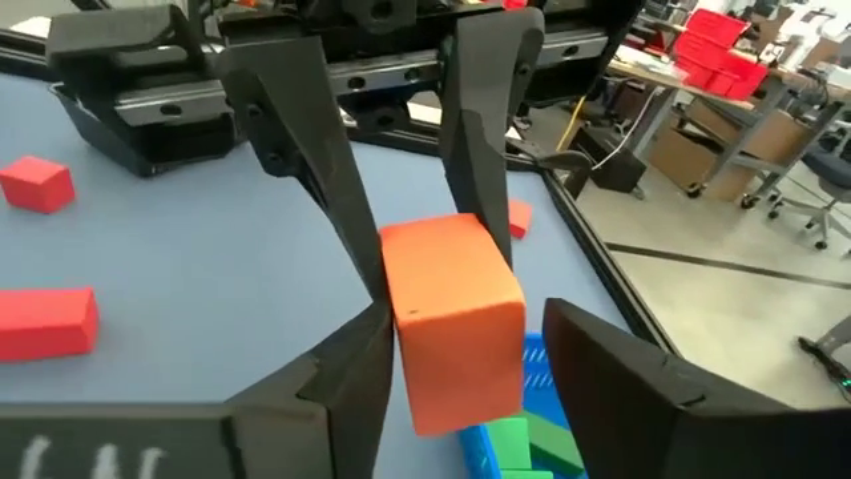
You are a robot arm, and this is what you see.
<question>Should a centred tool travel towards or away from the left side of the frame to grab the red block at column 48, row 317?</question>
<answer>Towards.</answer>
<question>After a horizontal flip (left swapped with right), which half of the image would the red block at column 48, row 317 be in, left or right?</question>
<answer>Right.</answer>
